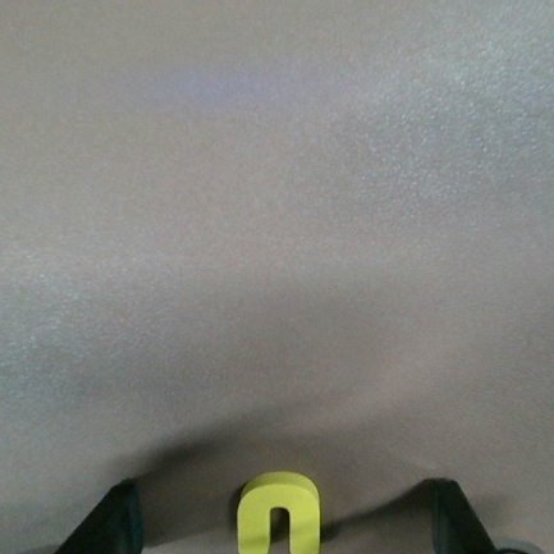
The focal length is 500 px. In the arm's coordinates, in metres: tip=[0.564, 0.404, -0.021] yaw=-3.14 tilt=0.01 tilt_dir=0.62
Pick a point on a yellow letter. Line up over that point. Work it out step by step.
Yellow letter: pixel (279, 495)
Going straight down, the gripper lands at: (287, 489)
Error right in the picture ≈ -0.001 m
Error up in the picture ≈ 0.011 m
Picture right, in the arm's axes = (cos(yaw), sin(yaw)) = (cos(-3.14), sin(-3.14)) = (-1.000, -0.002)
Picture up, in the arm's axes = (-sin(yaw), cos(yaw)) = (0.002, -1.000)
Move = error right × picture right + error up × picture up = -0.001 × (-1.000, -0.002) + 0.011 × (0.002, -1.000) = (0.001, -0.011) m
Target = tip + move = (0.564, 0.404) + (0.001, -0.011) = (0.565, 0.393) m
Length of the move = √(0.001² + (-0.011)²) = 0.011 m
Lined up already (within 0.02 m)? 0.011 < 0.02, so yes
